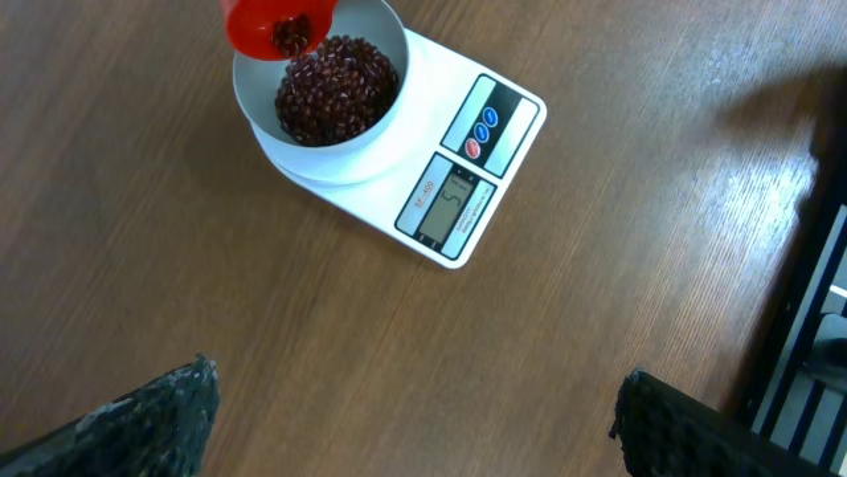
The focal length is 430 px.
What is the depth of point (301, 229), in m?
0.358
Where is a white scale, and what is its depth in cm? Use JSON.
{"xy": [425, 192], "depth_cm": 33.3}
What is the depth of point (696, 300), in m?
0.327
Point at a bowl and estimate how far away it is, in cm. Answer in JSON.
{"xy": [365, 19], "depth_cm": 31.1}
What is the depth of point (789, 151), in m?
0.337
